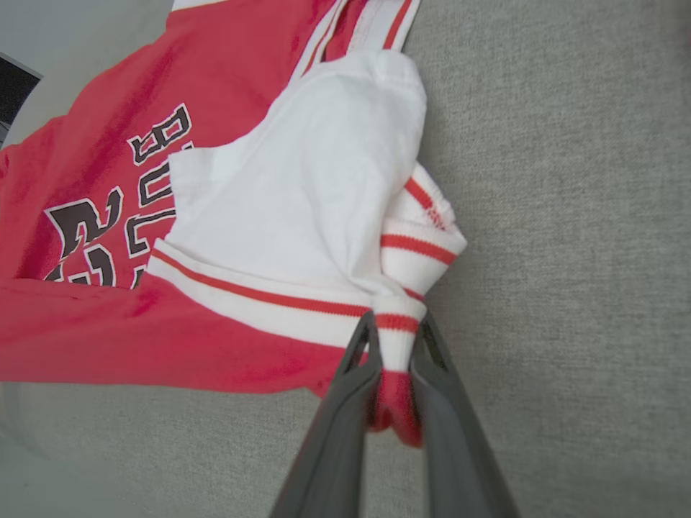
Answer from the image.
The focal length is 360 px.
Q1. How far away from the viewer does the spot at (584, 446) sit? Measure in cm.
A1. 8.6 centimeters, roughly.

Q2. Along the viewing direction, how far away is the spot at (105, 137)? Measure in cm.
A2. Roughly 25.7 centimeters.

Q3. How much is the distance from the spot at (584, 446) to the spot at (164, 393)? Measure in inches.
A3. It comes to 7.6 inches.

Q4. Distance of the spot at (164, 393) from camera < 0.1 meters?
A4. No

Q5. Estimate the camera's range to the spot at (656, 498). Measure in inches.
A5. That's 2.9 inches.

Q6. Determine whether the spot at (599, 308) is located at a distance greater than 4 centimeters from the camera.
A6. Yes

